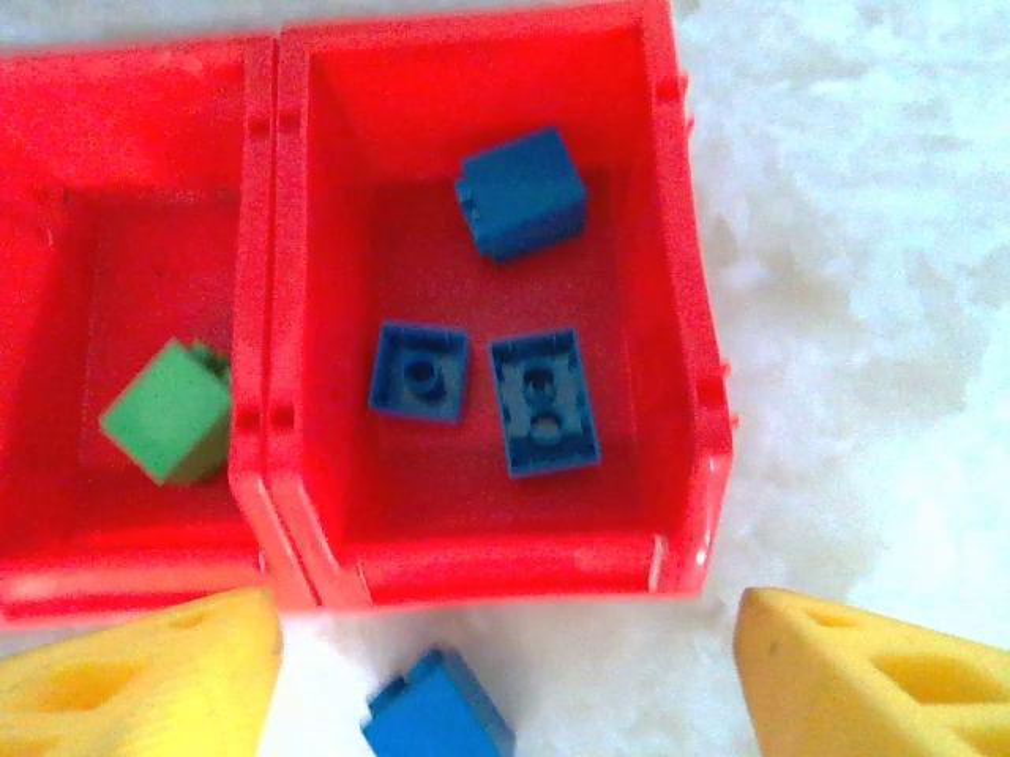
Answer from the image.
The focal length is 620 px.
Q1. If I tell a helper to swap the green lego at (169, 418) with the blue brick at (418, 374), in which direction would they carry the blue brick at (418, 374) across the image, left or right?
A1. Left.

Q2. Looking from the camera, where would a wedge on the green lego at (169, 418) stop it from drifting sideways into the blue lego at (521, 190), left or right?
A2. Right.

Q3. A scan reads the image's pixels row by row starting from the top. Which does it reach first, the blue brick at (418, 374) or the blue lego at (521, 190)?
A3. The blue lego.

